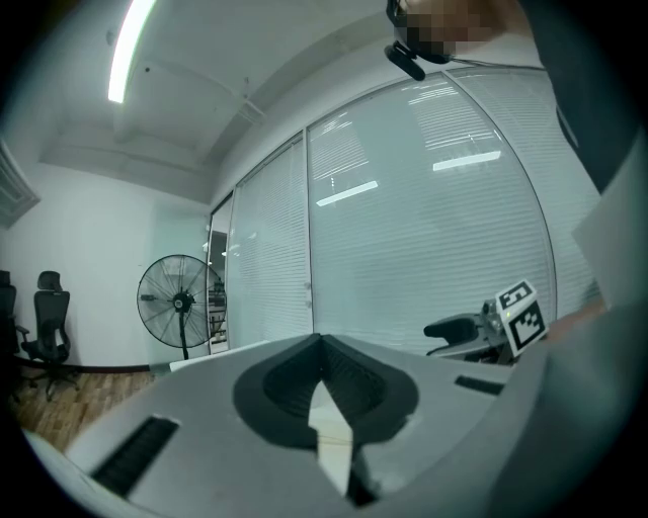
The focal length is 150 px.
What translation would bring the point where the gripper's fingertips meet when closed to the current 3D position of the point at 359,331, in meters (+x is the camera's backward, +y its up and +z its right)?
(-0.518, -0.265, 0.151)

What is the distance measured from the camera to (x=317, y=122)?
942mm

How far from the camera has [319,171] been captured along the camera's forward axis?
2.843ft

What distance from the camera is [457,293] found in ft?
1.458

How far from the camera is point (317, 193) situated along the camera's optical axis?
2.788 feet

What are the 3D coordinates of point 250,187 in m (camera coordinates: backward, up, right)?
(-1.367, 0.720, -0.735)

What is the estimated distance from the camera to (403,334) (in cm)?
53.1

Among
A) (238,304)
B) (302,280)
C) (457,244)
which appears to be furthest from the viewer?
(238,304)

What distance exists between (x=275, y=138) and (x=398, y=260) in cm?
153.4

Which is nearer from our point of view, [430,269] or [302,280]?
[430,269]

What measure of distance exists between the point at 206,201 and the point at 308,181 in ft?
7.133

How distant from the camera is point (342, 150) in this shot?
0.791 metres

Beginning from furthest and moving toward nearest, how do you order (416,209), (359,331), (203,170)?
(203,170), (359,331), (416,209)

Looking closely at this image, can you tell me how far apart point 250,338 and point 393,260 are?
1172 mm

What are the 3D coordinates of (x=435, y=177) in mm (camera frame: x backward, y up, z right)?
(-516, 347, 473)

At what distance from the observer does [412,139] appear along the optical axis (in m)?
0.574

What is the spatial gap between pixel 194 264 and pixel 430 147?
5.699ft

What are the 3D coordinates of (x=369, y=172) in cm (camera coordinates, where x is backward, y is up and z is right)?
(-68.9, 43.5, 22.6)

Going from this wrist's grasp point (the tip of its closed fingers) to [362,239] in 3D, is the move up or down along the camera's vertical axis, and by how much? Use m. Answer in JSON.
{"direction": "up", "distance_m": 0.144}

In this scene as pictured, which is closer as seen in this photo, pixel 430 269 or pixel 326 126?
pixel 430 269

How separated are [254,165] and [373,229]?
55.40 inches

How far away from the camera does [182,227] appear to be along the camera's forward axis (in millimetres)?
1713

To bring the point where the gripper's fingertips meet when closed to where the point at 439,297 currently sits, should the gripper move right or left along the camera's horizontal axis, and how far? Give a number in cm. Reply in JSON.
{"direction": "right", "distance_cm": 42.1}

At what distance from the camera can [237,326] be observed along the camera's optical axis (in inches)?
47.05

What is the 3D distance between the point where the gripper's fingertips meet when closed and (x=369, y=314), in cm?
57.0

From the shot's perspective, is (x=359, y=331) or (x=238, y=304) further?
(x=238, y=304)

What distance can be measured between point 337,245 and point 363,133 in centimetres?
68.8
